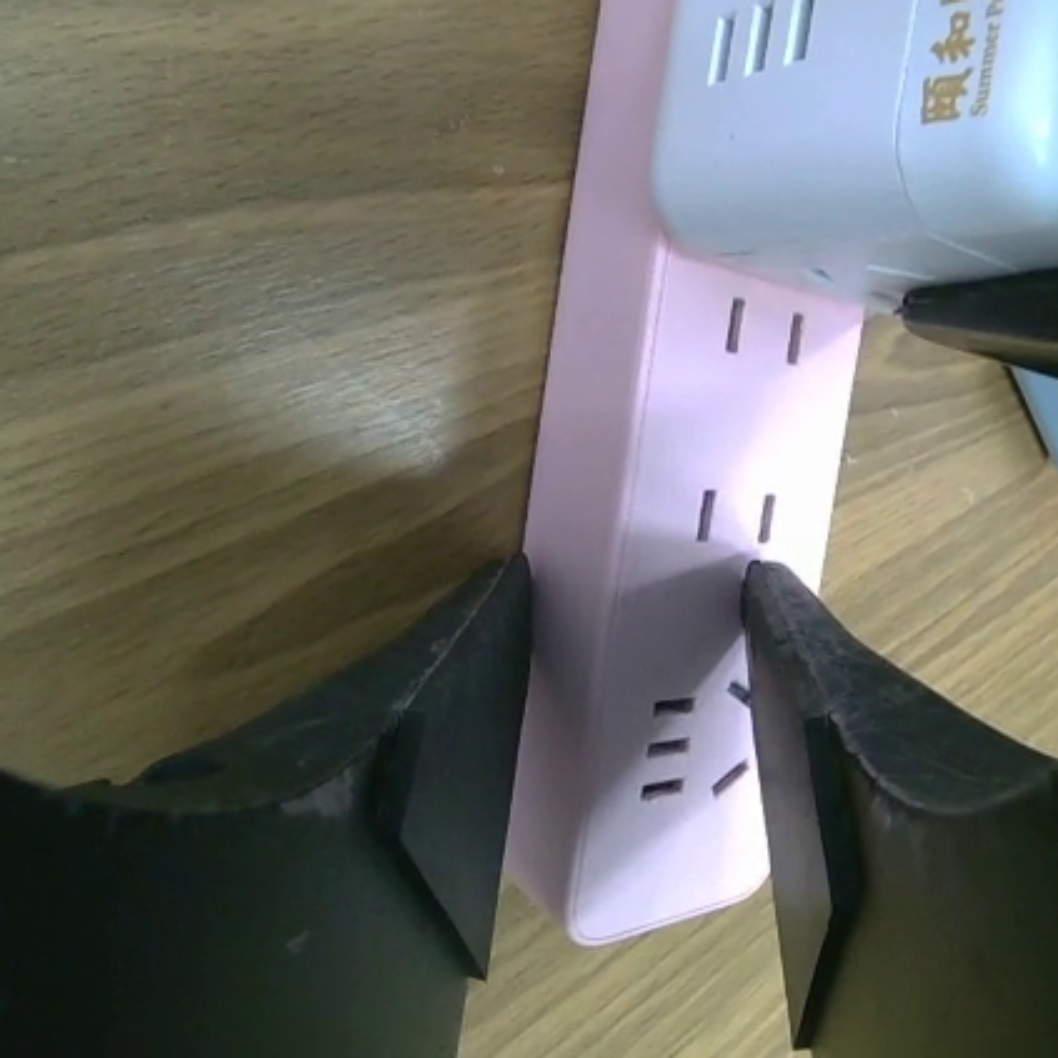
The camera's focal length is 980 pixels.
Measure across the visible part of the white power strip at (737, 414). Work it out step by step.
Actual size ≈ 4.7 cm
Endpoints: (546, 387), (843, 429)
Size in the image = √((843 - 546)² + (429 - 387)²) = 300 px
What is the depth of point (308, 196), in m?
0.126
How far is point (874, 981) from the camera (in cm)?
6.7
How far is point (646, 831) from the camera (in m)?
0.145
